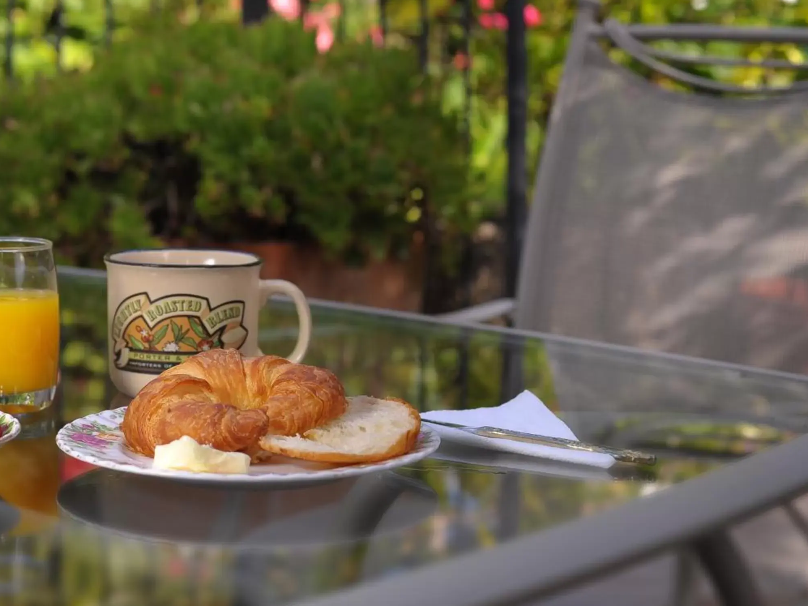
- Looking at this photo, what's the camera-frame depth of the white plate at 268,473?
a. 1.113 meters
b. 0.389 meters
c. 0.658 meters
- a
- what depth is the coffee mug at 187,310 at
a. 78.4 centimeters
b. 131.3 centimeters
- b
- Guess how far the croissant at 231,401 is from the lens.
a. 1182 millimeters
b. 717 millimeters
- a
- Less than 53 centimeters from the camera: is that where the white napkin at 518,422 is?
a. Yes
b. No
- b
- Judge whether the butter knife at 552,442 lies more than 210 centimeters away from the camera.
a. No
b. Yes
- a
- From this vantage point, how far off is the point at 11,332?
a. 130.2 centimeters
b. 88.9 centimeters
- a
